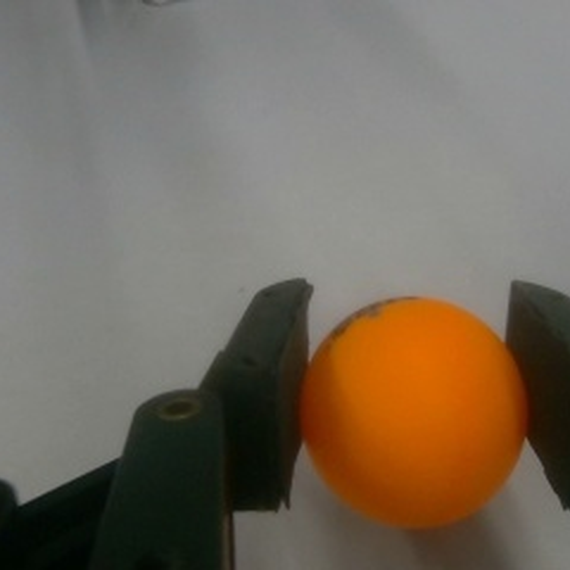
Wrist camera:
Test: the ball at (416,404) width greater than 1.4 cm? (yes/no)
yes

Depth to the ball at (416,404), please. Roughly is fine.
Close to 7 cm.

